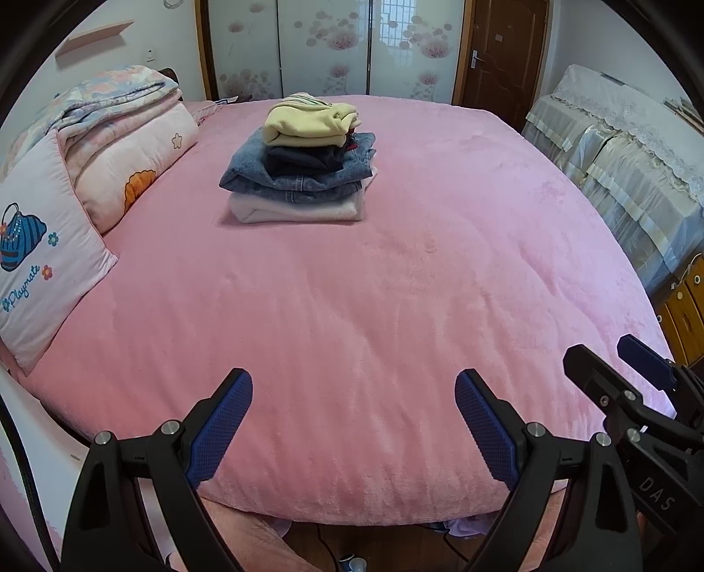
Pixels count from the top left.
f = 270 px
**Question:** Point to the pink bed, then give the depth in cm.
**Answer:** 374,317, 35.0 centimeters

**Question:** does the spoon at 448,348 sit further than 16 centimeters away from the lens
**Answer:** There isn't a spoon in this view.

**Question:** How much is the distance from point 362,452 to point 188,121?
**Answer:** 111.1 centimeters.

